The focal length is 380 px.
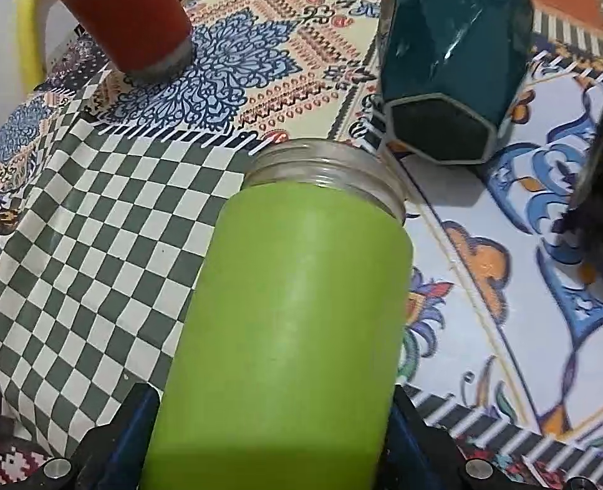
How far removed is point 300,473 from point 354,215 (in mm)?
59

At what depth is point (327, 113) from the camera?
18.5cm

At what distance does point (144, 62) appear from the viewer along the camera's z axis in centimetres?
21.3

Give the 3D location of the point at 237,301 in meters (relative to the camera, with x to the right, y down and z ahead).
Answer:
(-0.014, 0.012, 0.084)

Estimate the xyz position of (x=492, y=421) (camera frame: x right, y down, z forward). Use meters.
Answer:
(0.067, 0.056, 0.109)

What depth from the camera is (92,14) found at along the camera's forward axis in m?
0.173

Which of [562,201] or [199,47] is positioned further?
[199,47]

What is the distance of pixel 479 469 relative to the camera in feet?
0.219

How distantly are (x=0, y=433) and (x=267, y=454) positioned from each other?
25.6 cm

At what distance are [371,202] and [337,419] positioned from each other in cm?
5.3

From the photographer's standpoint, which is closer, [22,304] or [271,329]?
[271,329]

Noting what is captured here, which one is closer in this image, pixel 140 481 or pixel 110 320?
pixel 140 481

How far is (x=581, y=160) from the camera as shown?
5.64 inches

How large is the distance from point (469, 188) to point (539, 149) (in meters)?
0.046

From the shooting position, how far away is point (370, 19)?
215mm

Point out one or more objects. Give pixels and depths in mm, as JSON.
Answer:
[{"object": "lime green cup", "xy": [283, 358], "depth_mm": 77}]

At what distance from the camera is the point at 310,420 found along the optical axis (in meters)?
0.072

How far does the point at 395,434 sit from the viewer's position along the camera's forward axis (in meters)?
0.087
